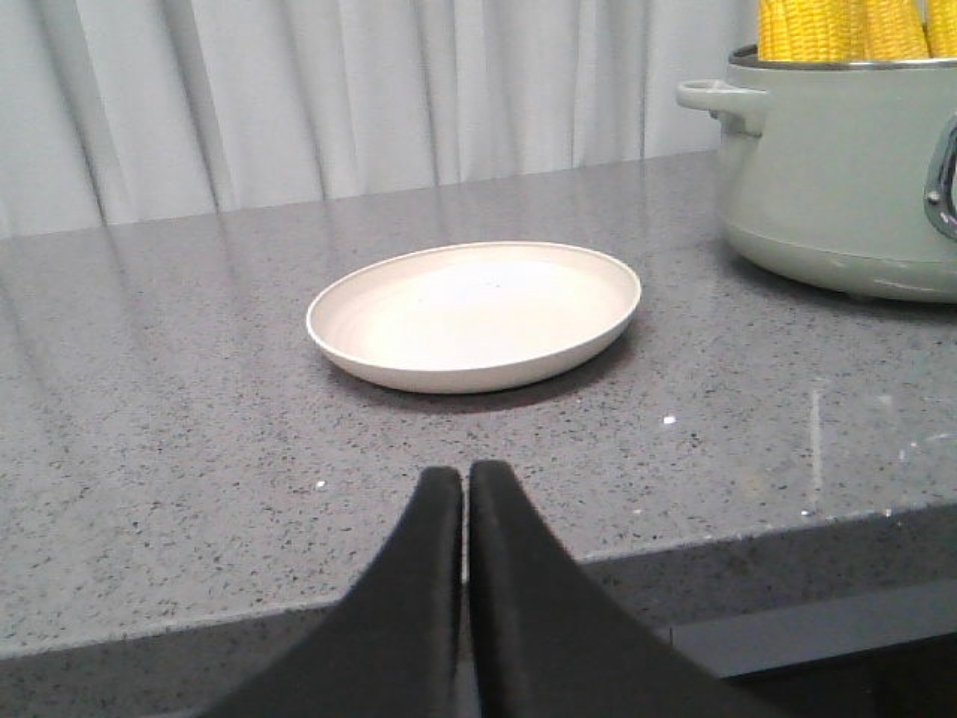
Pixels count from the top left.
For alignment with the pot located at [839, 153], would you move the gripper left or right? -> Right, I think.
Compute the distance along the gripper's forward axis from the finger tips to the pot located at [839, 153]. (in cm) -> 29.4 cm.
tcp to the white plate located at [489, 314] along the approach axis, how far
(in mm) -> Approx. 319 mm.
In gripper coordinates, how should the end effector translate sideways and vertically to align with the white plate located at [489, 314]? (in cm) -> Move 2.4 cm to the right and 8.1 cm down.
